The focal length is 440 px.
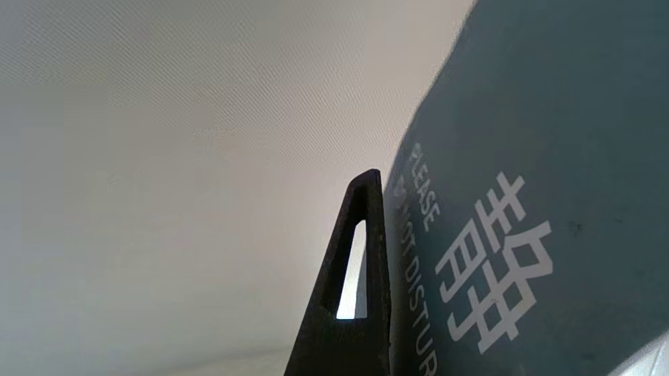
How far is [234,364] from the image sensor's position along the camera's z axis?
3.108 ft

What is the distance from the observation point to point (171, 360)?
2.652ft

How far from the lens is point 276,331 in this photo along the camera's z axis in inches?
32.40

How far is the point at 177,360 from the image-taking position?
821 mm

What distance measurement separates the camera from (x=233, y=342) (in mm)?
828
